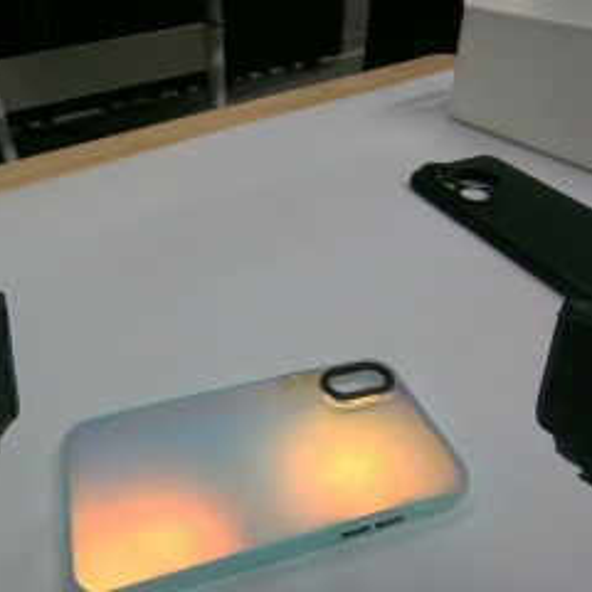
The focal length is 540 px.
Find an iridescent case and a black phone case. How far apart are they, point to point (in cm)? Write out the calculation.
Iridescent case: pixel (225, 479), depth ≈ 20.9 cm
Black phone case: pixel (578, 250), depth ≈ 30.8 cm
Gap across the image ≈ 22.6 cm
Depth gap = 30.8 - 20.9 = 9.9 cm
Straight-line distance = √(gap across the image² + depth gap²) = √(22.6² + 9.9²) = 24.7 cm
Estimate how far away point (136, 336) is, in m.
0.276
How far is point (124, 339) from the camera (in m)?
0.276
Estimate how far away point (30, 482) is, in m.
0.213
